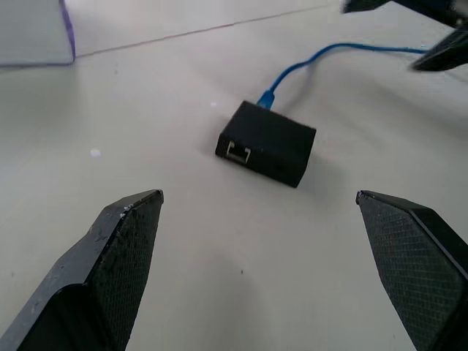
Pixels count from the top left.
How wide do my fingers need to spread to hold the box? Measure in centimetres. Tell me briefly.
Answer:
The real-world width of the box is close to 5.5 cm.
